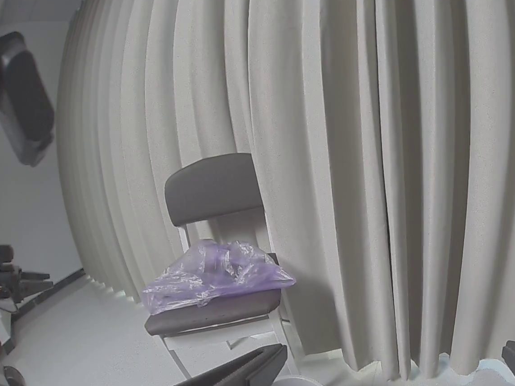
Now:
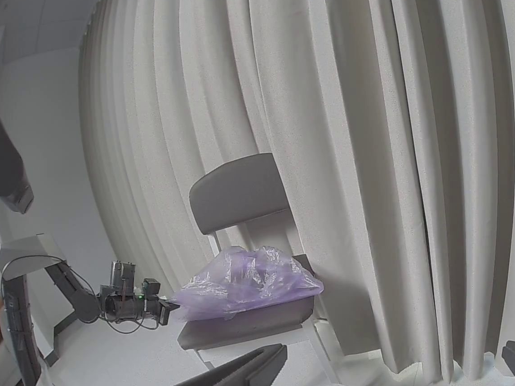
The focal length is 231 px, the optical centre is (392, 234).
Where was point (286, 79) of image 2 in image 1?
[274, 86]
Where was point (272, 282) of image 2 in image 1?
[247, 272]
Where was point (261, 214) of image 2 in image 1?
[234, 210]
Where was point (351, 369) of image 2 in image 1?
[311, 368]
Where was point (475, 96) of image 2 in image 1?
[438, 119]
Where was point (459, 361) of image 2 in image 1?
[415, 360]
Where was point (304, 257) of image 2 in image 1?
[273, 255]
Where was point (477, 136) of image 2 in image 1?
[437, 154]
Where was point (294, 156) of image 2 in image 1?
[273, 158]
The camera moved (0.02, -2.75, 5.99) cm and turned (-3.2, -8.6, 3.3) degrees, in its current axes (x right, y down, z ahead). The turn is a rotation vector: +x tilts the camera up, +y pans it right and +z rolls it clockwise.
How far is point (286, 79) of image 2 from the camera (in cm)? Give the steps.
Same point in image 1: (274, 86)
Lens distortion: too large to triangulate
Depth ≈ 47.4 cm
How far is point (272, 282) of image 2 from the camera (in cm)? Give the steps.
Same point in image 1: (247, 272)
Lens distortion: too large to triangulate
Depth ≈ 53.0 cm
